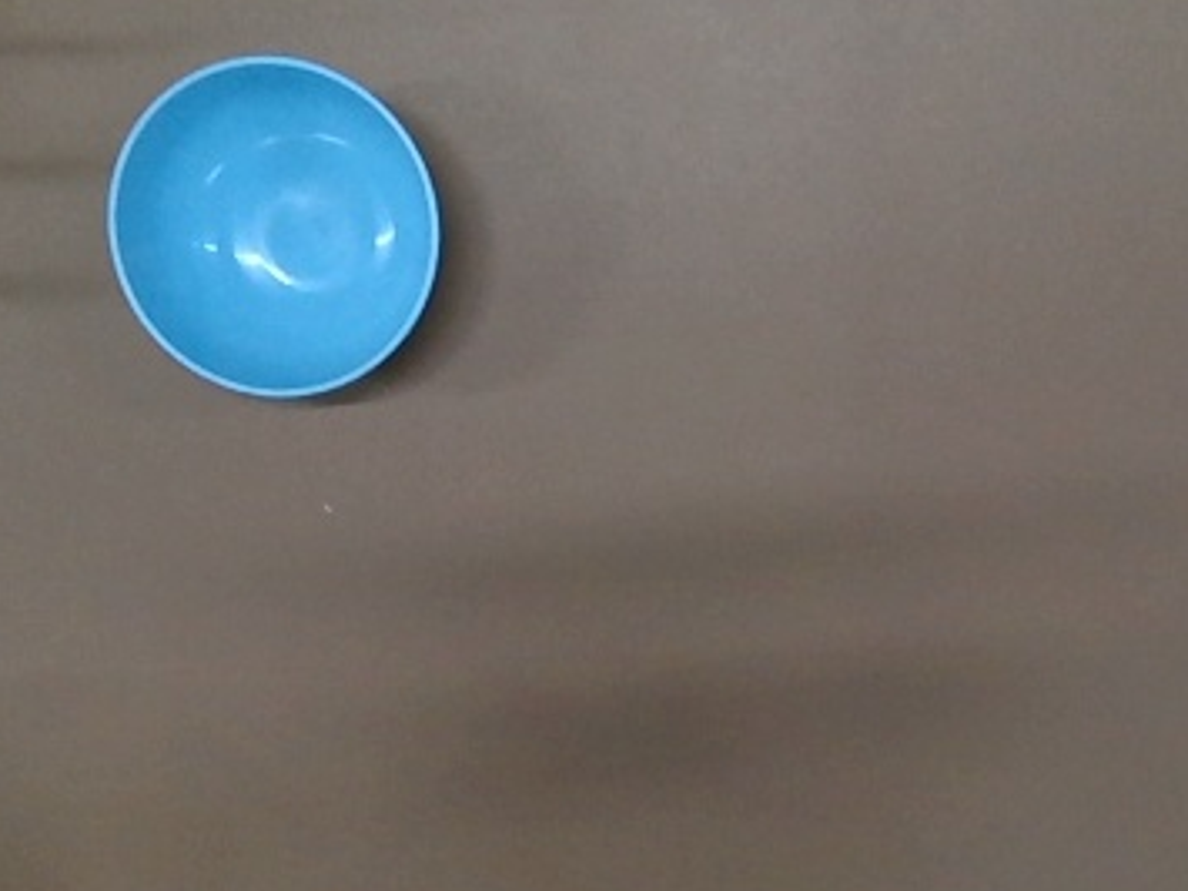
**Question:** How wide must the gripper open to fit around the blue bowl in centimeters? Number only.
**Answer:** 13.1

